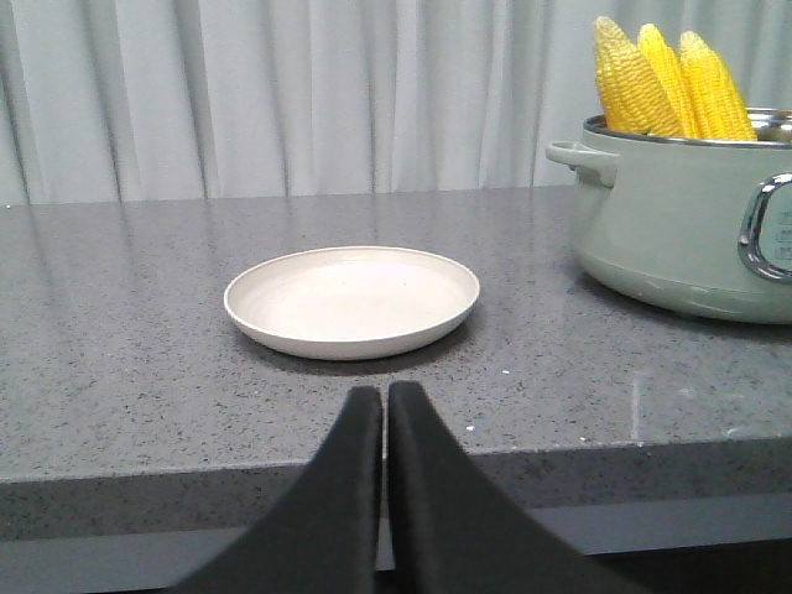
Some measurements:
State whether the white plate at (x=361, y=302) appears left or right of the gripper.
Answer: left
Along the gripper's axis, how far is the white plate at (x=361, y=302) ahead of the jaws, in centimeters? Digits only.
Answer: 35
